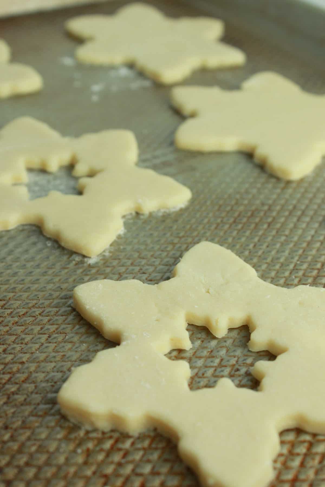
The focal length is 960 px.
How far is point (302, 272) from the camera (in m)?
0.281
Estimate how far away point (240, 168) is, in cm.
33.2
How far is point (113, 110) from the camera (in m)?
0.371
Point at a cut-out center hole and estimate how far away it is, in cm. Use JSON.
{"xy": [220, 358], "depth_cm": 25.2}
